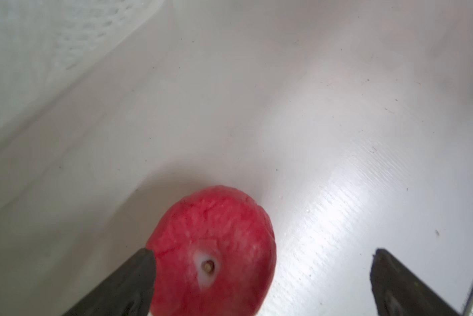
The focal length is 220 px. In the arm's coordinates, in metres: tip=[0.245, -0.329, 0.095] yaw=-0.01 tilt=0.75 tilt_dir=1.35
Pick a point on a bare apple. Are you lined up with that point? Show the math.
Bare apple: at (214, 256)
Going straight down, the gripper lands at: (255, 247)
Gap right in the picture ≈ -0.021 m
Gap up in the picture ≈ -0.004 m
Picture right, in the arm's axes = (cos(yaw), sin(yaw)) = (cos(-0.01), sin(-0.01)) = (1.000, -0.010)
Picture up, in the arm's axes = (-sin(yaw), cos(yaw)) = (0.010, 1.000)
Move = gap right × picture right + gap up × picture up = -0.021 × (1.000, -0.010) + (-0.004) × (0.010, 1.000) = (-0.021, -0.004) m
New position = tip + move = (0.245, -0.329) + (-0.021, -0.004) = (0.224, -0.333) m
Distance to move = √((-0.021)² + (-0.004)²) = 0.021 m
Lined up (within 0.02 m)? 0.021 ≥ 0.02, so no
